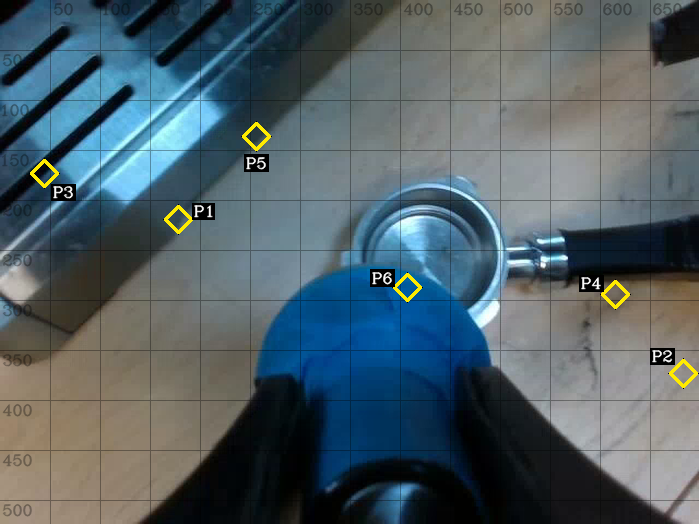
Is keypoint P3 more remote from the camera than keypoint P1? no
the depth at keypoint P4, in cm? 30.3 cm
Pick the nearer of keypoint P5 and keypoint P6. keypoint P6
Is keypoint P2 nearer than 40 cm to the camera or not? yes
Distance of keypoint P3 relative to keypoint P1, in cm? 5.3 cm
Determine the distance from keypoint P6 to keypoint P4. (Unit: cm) 19.9 cm
